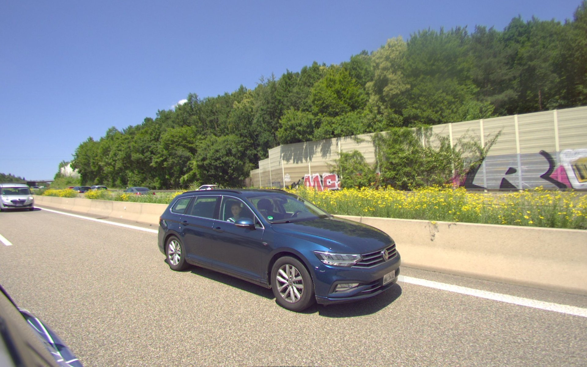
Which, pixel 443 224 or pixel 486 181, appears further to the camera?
pixel 486 181

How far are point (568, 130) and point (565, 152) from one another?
1348mm

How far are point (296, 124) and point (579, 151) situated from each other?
73.1ft

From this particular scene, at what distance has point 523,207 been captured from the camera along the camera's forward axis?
5.37 metres

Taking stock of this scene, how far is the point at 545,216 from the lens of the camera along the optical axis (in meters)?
5.14

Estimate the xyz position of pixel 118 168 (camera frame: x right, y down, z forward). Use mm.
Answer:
(-40126, -3139, 71686)

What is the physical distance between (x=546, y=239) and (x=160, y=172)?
2483 inches

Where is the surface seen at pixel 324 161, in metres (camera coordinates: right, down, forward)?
(3.61, -2.12, 31.18)

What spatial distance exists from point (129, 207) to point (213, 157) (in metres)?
31.2

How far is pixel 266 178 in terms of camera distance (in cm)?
4044

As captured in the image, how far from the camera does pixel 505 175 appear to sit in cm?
2094

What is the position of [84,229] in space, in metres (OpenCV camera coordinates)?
(-7.63, 1.72, 11.41)

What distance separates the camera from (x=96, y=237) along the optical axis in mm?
9602

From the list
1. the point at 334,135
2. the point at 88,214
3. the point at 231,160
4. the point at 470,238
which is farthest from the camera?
the point at 231,160

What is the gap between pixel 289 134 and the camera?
3359 centimetres

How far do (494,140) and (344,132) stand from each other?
13191 millimetres

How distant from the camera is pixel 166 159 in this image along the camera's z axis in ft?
187

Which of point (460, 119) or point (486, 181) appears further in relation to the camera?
point (460, 119)

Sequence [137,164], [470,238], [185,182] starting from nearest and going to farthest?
[470,238], [185,182], [137,164]

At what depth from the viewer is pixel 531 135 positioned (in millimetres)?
19948

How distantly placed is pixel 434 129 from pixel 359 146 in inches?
264

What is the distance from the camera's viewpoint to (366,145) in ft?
91.1

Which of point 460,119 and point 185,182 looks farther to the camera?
point 185,182
